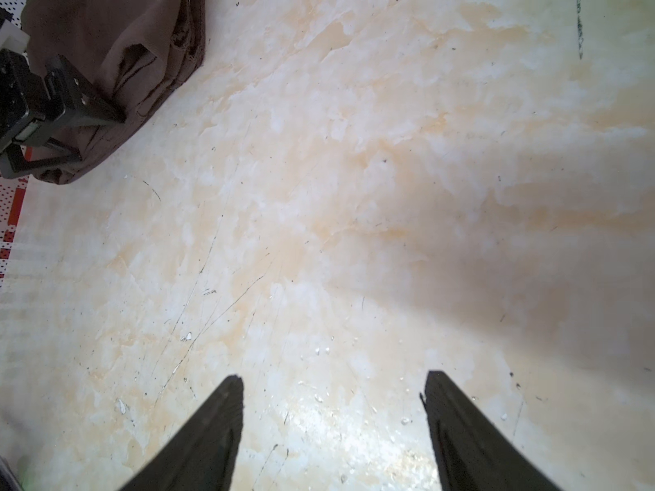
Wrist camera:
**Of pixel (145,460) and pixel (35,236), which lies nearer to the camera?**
Pixel (145,460).

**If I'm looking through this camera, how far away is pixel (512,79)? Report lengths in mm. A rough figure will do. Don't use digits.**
One hundred sixty-seven millimetres.

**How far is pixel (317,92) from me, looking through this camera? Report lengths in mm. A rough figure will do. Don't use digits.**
Two hundred thirty-four millimetres.

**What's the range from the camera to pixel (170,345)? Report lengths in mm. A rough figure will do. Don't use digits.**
Two hundred sixty-six millimetres.

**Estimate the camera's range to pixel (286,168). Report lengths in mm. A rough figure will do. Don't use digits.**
Two hundred thirty-seven millimetres.

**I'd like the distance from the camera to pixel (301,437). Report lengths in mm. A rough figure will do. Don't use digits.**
One hundred ninety-two millimetres.

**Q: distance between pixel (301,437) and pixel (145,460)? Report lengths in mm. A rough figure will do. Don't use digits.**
One hundred seventy-seven millimetres.

